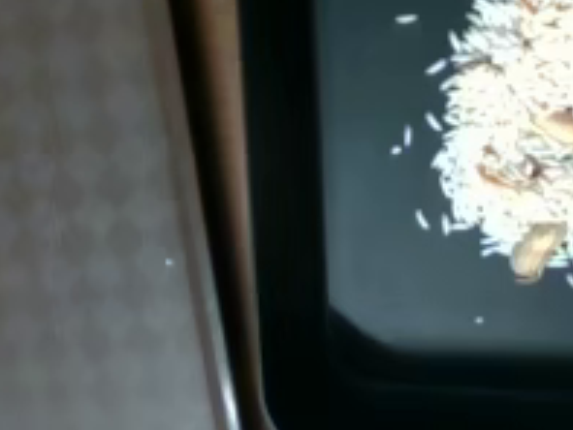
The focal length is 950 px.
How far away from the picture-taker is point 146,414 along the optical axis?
33.1 centimetres

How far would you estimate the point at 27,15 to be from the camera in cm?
31.1

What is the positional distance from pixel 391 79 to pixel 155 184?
0.085 meters

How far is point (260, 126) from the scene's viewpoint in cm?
27.1

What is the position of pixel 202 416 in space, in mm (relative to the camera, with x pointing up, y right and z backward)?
(-68, -27, -325)

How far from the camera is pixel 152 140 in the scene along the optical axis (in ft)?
1.012

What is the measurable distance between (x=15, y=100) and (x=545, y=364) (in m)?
0.189

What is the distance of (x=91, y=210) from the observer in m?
0.320

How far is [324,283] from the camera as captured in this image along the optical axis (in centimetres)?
30.0

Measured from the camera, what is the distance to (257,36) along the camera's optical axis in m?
0.267

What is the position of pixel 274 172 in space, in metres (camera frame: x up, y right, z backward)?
(0.012, -0.002, -0.278)

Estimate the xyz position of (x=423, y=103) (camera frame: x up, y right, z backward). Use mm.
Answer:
(33, 42, -279)

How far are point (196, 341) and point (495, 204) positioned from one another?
0.110 metres

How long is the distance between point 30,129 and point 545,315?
0.176 m

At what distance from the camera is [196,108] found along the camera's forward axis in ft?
0.998

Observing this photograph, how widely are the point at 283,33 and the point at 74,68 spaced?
75 mm

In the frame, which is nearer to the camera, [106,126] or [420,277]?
[420,277]

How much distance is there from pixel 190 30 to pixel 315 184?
0.202ft

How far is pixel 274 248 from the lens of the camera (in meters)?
0.281
